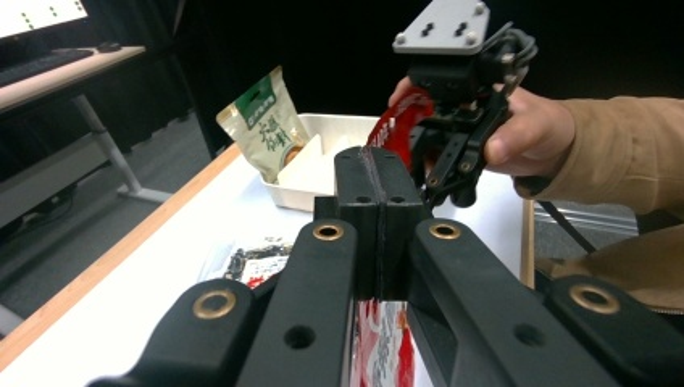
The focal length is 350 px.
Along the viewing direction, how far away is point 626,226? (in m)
1.277 metres
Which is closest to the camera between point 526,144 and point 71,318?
point 526,144
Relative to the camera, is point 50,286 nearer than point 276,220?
no
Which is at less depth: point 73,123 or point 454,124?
point 454,124
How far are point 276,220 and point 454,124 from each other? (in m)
0.336 metres
